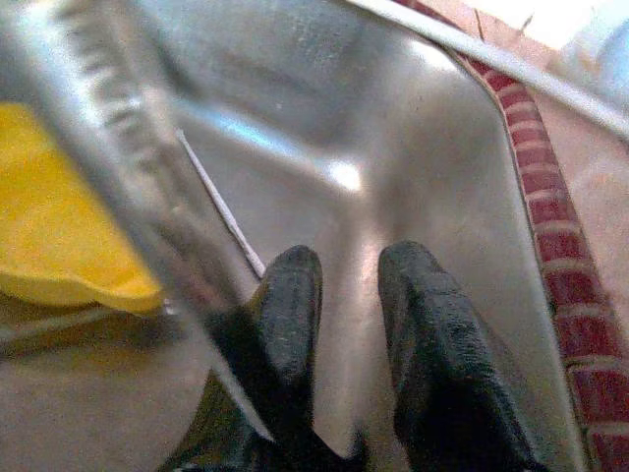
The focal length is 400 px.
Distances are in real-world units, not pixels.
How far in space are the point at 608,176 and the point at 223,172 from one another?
0.244 metres

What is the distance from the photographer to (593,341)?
0.126 metres

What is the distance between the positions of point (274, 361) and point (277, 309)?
0.035 ft

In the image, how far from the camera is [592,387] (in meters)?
0.117

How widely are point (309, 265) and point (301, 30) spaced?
23.1 cm

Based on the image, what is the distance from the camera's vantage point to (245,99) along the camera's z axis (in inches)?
12.14

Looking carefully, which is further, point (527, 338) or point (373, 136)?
point (373, 136)

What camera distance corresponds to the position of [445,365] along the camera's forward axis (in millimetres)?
59

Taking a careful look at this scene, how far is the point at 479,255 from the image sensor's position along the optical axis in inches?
7.05

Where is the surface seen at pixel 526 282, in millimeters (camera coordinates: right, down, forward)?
(80, 19, 147)

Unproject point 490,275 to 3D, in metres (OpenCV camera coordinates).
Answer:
(0.075, 0.018, 0.166)

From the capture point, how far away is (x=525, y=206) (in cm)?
16.7

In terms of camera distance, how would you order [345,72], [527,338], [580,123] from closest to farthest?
[527,338], [580,123], [345,72]

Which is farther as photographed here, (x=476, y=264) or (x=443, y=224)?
(x=443, y=224)

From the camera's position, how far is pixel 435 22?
236 millimetres

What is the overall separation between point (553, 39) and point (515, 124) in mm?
166

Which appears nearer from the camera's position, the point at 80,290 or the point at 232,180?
the point at 80,290

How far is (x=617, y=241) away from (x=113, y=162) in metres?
0.191

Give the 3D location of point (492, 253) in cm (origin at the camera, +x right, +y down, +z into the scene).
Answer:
(7.8, 0.9, 17.1)

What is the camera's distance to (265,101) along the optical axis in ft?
1.006

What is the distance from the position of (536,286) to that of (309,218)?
0.604 ft

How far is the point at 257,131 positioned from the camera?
0.315m

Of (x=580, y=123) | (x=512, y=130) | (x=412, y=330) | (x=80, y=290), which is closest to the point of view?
(x=412, y=330)
